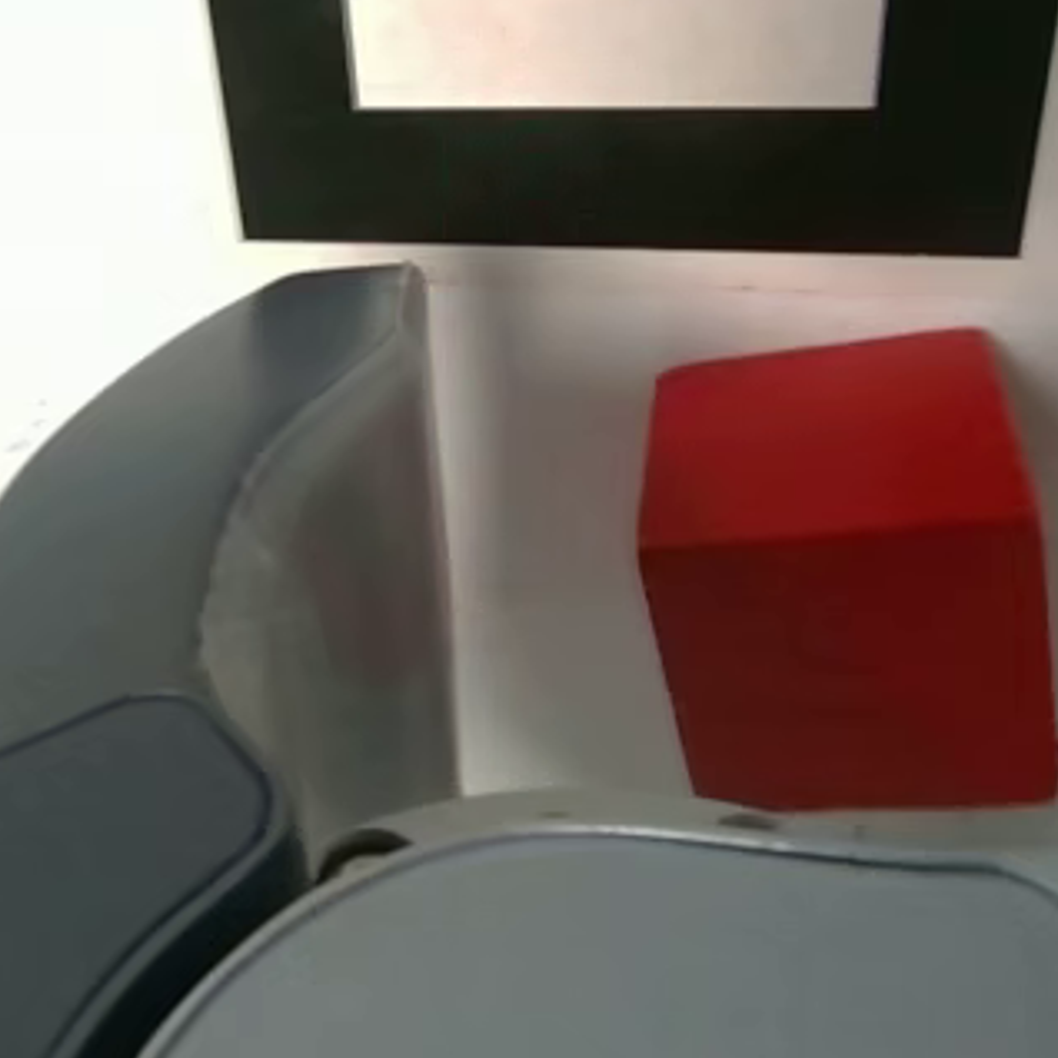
1. If the photo is rotated 90 degrees clockwise, which ends up farther left: the black strip or the red cube at pixel 840,540?
[A] the black strip
[B] the red cube
[B] the red cube
2. Where would you grab the black strip, its left or right side, to pull it in toward the middle of the image?
[A] left
[B] right
[A] left
